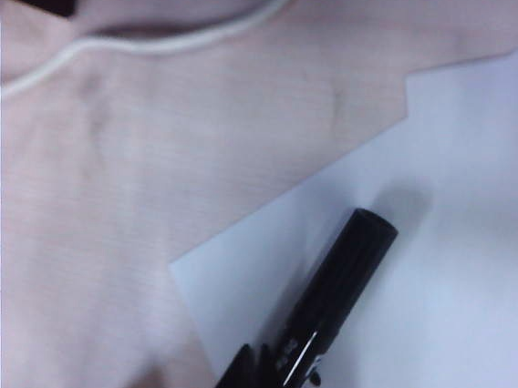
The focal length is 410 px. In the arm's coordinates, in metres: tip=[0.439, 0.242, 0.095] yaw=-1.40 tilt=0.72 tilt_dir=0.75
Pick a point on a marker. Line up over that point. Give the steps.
Marker: at (339, 287)
Going straight down, the gripper lands at: (320, 314)
Gap right in the picture ≈ 0.007 m
Gap up in the picture ≈ 0.009 m
Picture right, in the arm's axes = (cos(yaw), sin(yaw)) = (cos(-1.40), sin(-1.40)) = (0.170, -0.985)
Picture up, in the arm's axes = (-sin(yaw), cos(yaw)) = (0.985, 0.170)
Move = gap right × picture right + gap up × picture up = 0.007 × (0.170, -0.985) + 0.009 × (0.985, 0.170) = (0.010, -0.005) m
Goal = tip + move = (0.439, 0.242) + (0.010, -0.005) = (0.449, 0.237) m
Length of the move = √(0.010² + (-0.005)²) = 0.011 m
Already lined up (within 0.02 m)? 0.011 < 0.02, so yes
